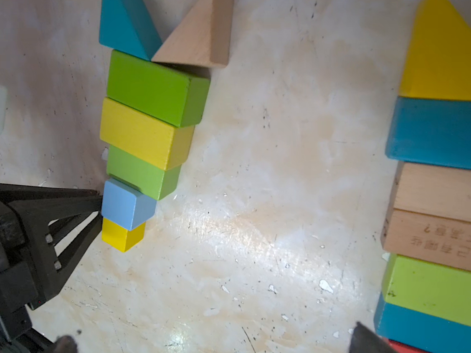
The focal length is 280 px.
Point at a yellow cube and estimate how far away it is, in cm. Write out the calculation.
Location: (123, 231)
Edges: (102, 233), (142, 238)
Size in pixels = sqrt((142 - 102)^2 + (238 - 233)^2) = 40 px
Real size ≈ 3.3 cm
Distance = focal length * real size / size in pixels = 280 * 3.3 / 40 = 23.1 cm
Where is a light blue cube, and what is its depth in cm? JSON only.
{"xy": [127, 204], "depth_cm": 21.0}
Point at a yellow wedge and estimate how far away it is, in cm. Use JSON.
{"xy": [448, 51], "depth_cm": 11.9}
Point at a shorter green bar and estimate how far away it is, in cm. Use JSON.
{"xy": [145, 173], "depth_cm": 20.1}
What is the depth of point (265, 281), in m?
0.21
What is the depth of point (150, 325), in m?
0.28
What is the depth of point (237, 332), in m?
0.24
